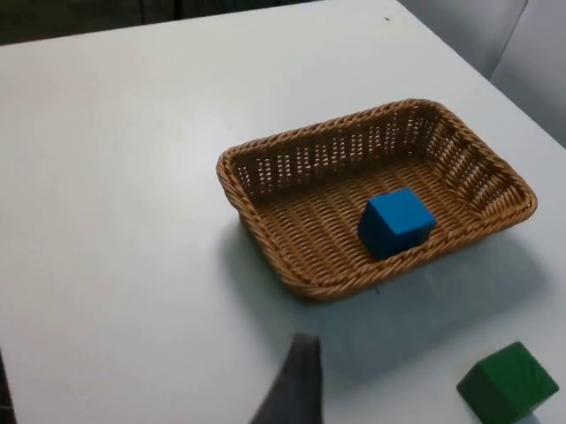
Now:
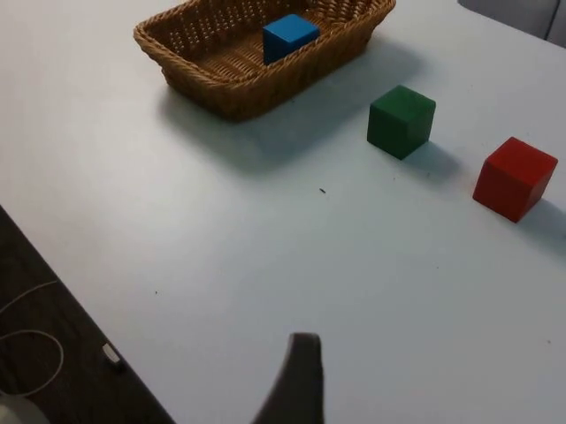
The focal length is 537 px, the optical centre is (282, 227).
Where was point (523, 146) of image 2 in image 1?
out of view
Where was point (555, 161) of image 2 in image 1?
out of view
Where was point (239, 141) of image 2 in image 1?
[300, 336]
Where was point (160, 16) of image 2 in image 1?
[254, 145]
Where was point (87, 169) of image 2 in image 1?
[114, 323]
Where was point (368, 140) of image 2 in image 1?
[458, 388]
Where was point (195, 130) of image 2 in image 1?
[253, 300]
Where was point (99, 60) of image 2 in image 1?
[173, 159]
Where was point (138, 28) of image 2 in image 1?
[224, 158]
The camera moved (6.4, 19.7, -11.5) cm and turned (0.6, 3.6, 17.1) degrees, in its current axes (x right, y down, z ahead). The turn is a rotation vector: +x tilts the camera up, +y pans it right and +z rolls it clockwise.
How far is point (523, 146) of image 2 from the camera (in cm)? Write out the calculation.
In image 1: out of view, so can't triangulate
Depth ≈ 51.6 cm
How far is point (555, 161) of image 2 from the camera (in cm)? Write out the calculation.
In image 1: out of view, so can't triangulate
Depth ≈ 50.2 cm
